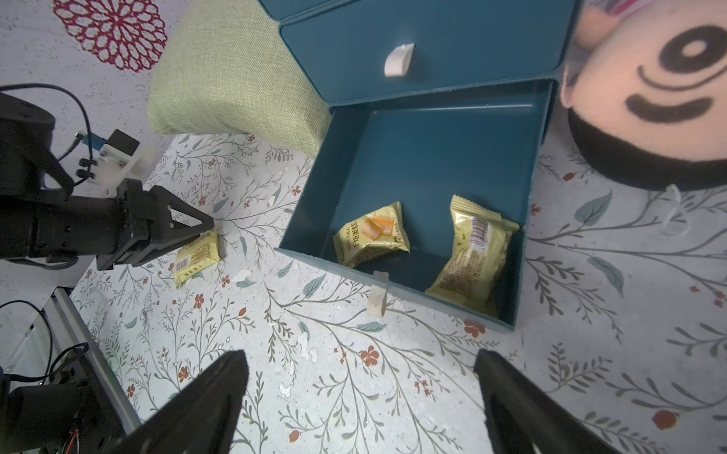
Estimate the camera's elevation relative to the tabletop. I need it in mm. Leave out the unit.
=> 228
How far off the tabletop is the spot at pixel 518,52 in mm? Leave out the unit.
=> 99
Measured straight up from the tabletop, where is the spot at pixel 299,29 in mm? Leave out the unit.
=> 147
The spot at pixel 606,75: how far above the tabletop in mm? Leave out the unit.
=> 78
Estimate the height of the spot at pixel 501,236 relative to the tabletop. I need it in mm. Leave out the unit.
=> 32
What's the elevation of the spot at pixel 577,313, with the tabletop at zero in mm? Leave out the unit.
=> 0
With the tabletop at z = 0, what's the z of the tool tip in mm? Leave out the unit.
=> 129
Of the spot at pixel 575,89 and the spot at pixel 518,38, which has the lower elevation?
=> spot at pixel 575,89
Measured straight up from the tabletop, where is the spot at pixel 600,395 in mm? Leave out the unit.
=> 0
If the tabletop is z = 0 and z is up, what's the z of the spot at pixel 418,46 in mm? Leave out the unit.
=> 116
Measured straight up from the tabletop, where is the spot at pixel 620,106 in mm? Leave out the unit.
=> 72
